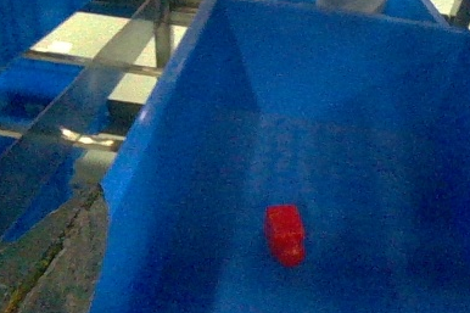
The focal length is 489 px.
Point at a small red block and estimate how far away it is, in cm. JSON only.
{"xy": [284, 234], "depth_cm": 47.8}
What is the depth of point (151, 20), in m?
1.012
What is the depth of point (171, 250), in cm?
49.3
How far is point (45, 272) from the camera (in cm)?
7.4
